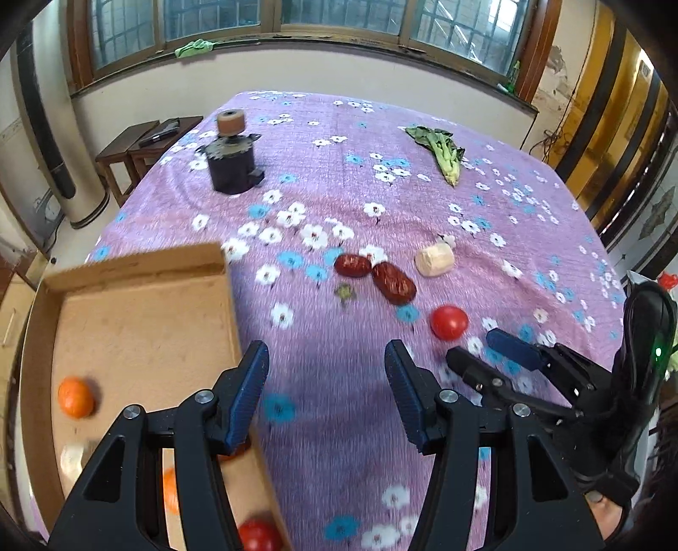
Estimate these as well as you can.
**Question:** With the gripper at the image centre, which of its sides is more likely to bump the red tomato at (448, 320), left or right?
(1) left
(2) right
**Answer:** 2

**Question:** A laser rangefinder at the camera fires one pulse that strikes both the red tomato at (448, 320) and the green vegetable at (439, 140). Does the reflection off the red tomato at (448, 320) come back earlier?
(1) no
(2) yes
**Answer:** 2

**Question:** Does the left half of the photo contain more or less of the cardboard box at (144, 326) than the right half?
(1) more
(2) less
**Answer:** 1

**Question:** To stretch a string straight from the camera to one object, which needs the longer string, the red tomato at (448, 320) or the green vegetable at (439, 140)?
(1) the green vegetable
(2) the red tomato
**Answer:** 1

